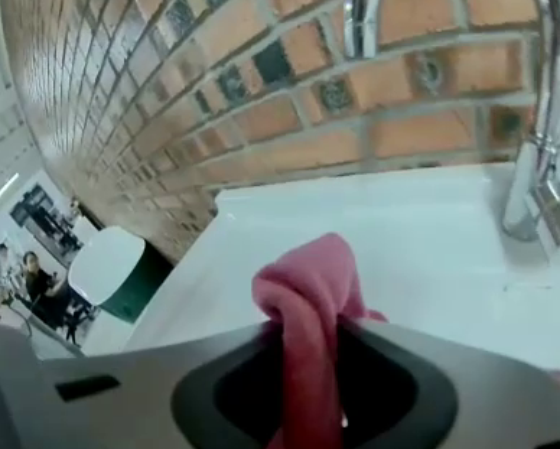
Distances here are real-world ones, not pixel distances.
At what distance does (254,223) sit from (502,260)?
0.376 meters

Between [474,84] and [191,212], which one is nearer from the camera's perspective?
[474,84]

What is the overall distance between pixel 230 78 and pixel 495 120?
12.64 inches

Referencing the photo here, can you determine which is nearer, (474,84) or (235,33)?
(474,84)

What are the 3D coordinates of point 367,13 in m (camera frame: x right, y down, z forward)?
(0.042, -0.114, 0.080)

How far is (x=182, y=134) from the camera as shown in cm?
40.0

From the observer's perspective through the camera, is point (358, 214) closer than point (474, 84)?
No

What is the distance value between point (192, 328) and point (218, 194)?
0.291m

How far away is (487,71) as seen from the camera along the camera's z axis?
0.364ft

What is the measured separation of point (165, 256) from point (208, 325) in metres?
1.479

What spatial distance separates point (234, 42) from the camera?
214mm

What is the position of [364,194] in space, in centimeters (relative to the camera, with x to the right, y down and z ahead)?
(11.0, -3.9, 26.8)

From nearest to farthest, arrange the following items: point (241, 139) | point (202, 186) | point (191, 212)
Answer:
point (241, 139), point (202, 186), point (191, 212)

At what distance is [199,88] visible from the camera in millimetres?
294

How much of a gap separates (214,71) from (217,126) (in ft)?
0.304

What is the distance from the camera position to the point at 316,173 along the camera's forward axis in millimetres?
314

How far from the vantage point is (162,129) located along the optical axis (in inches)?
16.48

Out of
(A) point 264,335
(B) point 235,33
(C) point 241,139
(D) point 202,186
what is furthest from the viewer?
(D) point 202,186

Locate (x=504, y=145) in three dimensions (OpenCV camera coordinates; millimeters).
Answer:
(232, -80, 145)

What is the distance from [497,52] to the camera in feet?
0.310

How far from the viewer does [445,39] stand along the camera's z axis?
0.114 metres

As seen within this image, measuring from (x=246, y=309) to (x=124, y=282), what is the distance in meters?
1.344

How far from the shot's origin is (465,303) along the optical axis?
156 millimetres
